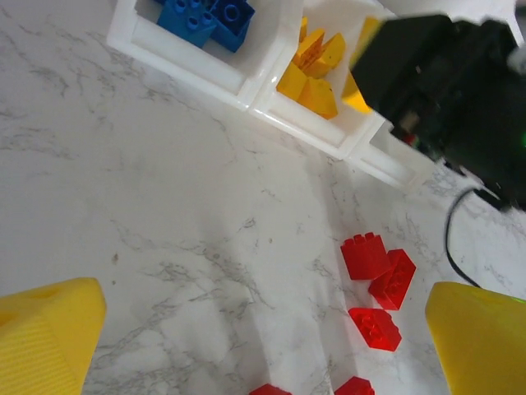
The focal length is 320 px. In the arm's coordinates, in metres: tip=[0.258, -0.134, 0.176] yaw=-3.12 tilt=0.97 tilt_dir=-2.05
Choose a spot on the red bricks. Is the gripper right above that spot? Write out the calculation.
Red bricks: pixel (378, 267)
Going straight down, the gripper lands at: (130, 292)
Error right in the picture ≈ 0.231 m
Error up in the picture ≈ 0.029 m
Picture right, in the arm's axes = (cos(yaw), sin(yaw)) = (cos(-3.12), sin(-3.12)) = (-1.000, -0.022)
Picture up, in the arm's axes = (-sin(yaw), cos(yaw)) = (0.022, -1.000)
Move = error right × picture right + error up × picture up = 0.231 × (-1.000, -0.022) + 0.029 × (0.022, -1.000) = (-0.230, -0.034) m
Goal = tip + move = (0.258, -0.134) + (-0.230, -0.034) = (0.028, -0.168) m
Length of the move = √((-0.230)² + (-0.034)²) = 0.232 m
Lined up (within 0.02 m)? 0.232 ≥ 0.02, so no
